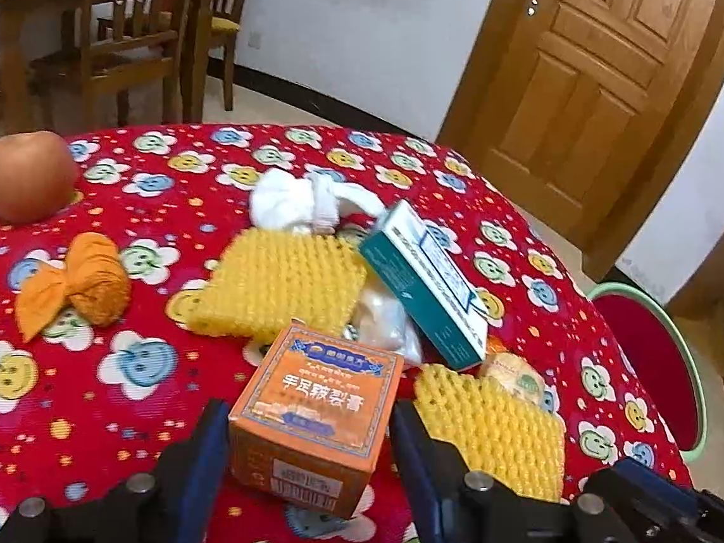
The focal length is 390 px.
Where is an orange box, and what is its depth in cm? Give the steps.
Pixel: (314, 415)
Edges: (240, 395), (383, 444)
Apparent size = sqrt((383 - 240)^2 + (444 - 395)^2) = 151 px
True size: about 4.4 cm
Depth = focal length * true size / apparent size = 390 * 4.4 / 151 = 11.4 cm
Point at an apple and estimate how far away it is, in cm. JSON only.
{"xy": [29, 174], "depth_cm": 19.5}
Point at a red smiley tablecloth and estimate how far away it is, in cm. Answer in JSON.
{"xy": [4, 428], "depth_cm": 13.0}
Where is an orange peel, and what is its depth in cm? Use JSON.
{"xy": [80, 282], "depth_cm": 16.8}
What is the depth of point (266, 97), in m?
1.878
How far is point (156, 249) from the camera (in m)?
0.224
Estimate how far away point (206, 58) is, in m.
1.204
